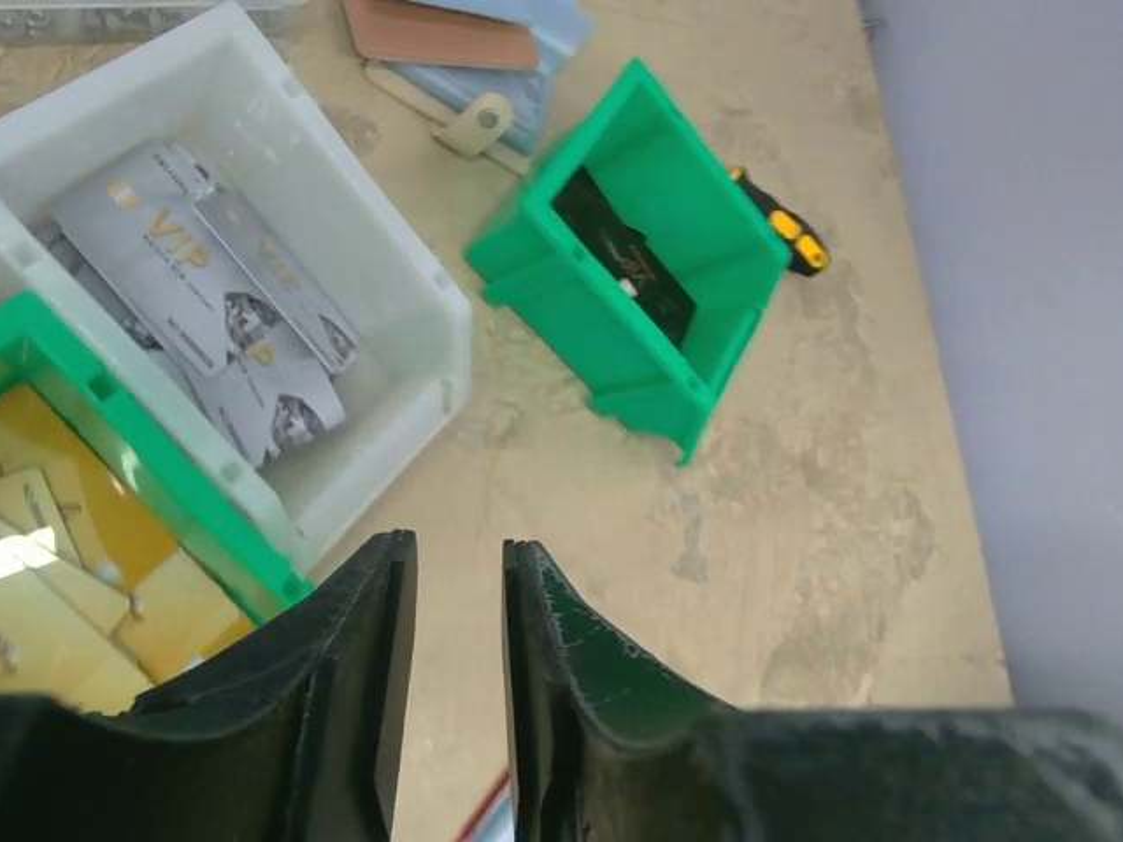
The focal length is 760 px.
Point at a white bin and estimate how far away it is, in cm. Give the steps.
Location: (199, 88)
Edge pixels: (64, 86), (379, 492)
Span in pixels = sqrt((379 - 64)**2 + (492 - 86)**2) = 514 px
Actual span ~ 18.1 cm
Distance from the camera = focal length * actual span / span in pixels = 760 * 18.1 / 514 = 26.8 cm
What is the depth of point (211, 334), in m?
0.307
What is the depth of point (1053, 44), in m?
0.596
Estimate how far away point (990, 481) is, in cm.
68.7
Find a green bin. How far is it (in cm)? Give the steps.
Location: (653, 381)
Edge pixels: (566, 361), (734, 182)
Span in pixels = sqrt((734 - 566)**2 + (361 - 182)**2) = 245 px
Actual span ~ 13.1 cm
Distance from the camera = focal length * actual span / span in pixels = 760 * 13.1 / 245 = 40.6 cm
